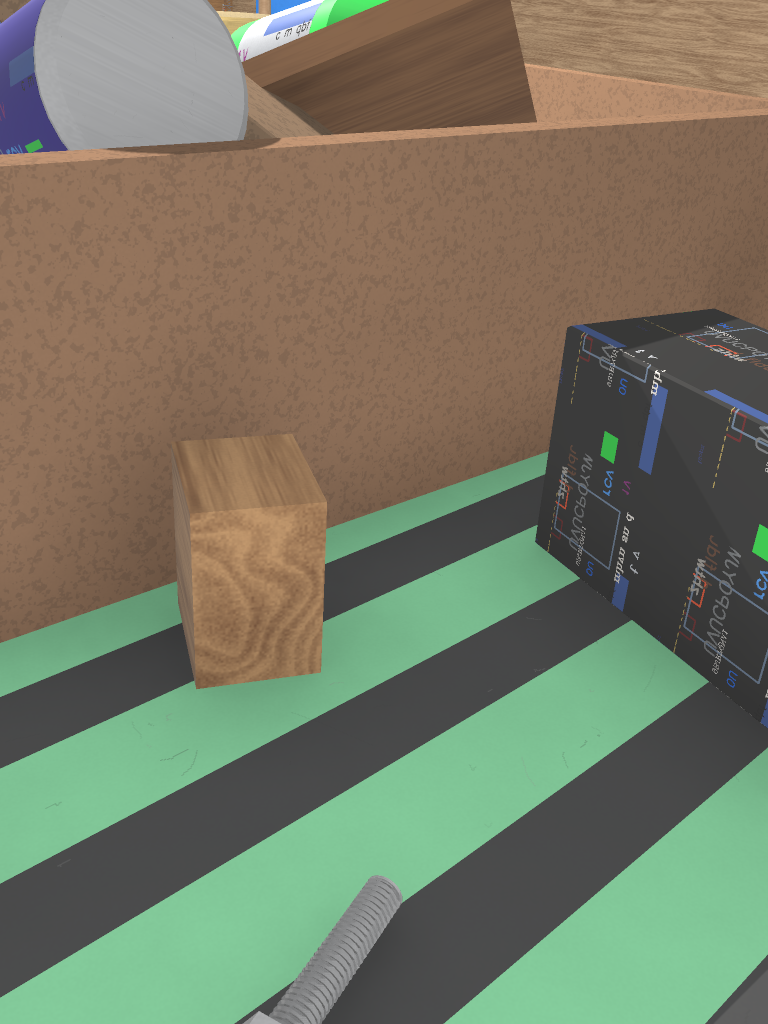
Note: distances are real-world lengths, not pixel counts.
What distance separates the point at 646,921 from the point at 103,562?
16.5 cm

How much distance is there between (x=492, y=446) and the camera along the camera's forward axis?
1.219ft

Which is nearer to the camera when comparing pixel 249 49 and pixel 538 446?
pixel 538 446

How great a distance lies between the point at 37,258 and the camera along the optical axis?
233 millimetres

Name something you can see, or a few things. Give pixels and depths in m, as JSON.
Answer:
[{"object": "block", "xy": [249, 558], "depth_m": 0.242}]

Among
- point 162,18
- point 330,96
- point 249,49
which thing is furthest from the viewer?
point 249,49

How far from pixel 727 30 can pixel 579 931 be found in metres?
2.919

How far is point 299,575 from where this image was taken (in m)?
0.248

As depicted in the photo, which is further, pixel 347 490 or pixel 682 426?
pixel 347 490

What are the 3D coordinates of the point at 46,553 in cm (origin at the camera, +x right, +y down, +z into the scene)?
(-8.9, 1.1, 26.6)

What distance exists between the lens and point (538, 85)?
1.776 feet

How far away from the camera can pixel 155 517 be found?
28.4 cm

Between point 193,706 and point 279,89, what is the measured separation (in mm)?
273

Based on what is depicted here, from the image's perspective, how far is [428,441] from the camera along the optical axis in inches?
13.67

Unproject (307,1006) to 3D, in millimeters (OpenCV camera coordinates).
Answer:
(-13, 83, 170)

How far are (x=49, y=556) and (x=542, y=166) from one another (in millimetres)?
197

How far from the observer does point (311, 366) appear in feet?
0.982

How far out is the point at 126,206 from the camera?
9.52 inches
